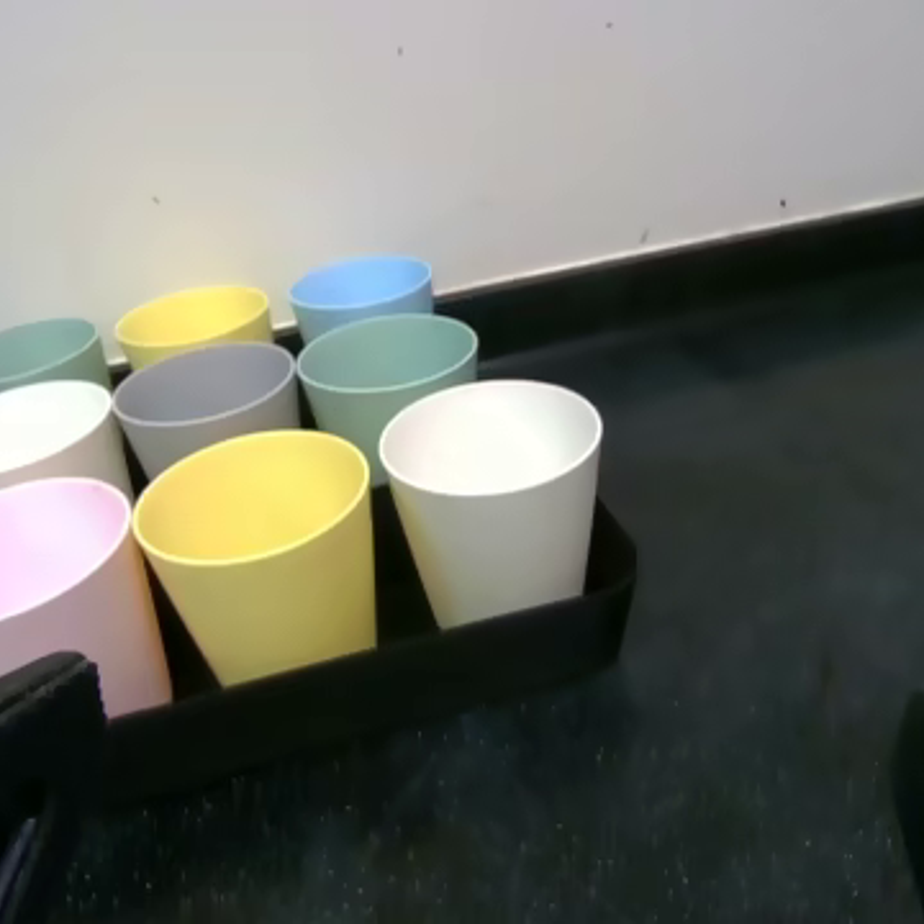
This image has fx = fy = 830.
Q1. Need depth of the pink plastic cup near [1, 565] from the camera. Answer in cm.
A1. 28.1 centimeters

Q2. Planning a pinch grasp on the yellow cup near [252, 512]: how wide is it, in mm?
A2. 63 millimeters

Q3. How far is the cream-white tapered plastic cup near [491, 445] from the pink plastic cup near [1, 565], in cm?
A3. 17.4 centimeters

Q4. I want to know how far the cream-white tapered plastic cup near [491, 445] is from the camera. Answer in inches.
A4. 12.0 inches

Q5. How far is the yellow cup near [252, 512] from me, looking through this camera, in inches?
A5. 11.6 inches

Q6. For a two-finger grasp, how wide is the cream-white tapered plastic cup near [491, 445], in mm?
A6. 64 millimeters

